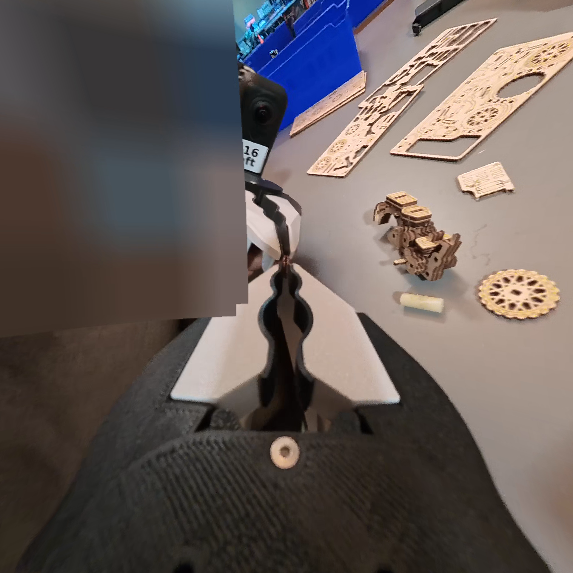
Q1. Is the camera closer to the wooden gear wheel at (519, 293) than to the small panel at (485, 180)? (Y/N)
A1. Y

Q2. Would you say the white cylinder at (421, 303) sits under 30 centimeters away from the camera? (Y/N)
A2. Y

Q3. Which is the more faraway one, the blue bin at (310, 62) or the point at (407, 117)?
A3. The farther one is the blue bin at (310, 62).

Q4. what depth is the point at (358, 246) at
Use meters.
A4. It's roughly 0.24 meters from the lens.

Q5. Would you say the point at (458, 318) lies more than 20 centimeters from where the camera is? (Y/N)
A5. N

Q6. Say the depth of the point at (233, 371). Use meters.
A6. It's 0.07 meters away.

